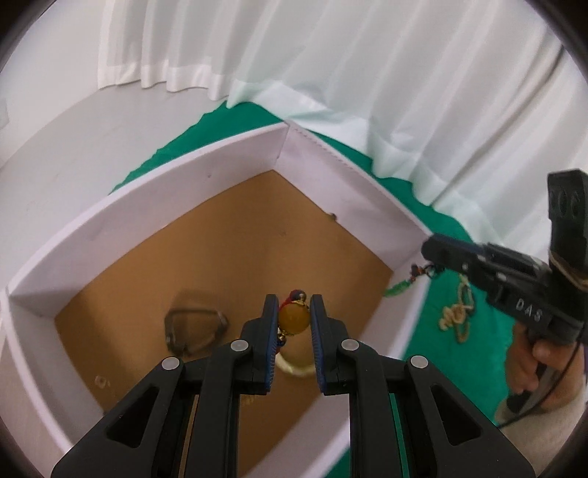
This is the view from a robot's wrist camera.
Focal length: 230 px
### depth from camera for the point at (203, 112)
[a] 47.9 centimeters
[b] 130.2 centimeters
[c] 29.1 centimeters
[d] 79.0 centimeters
a

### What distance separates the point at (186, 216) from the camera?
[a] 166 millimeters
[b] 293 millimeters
b

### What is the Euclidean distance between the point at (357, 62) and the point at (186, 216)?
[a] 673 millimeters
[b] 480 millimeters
b

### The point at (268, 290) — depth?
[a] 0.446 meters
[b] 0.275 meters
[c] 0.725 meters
b

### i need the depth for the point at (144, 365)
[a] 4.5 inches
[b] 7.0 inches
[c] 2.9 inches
b

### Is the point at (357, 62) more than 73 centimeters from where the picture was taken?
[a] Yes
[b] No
b

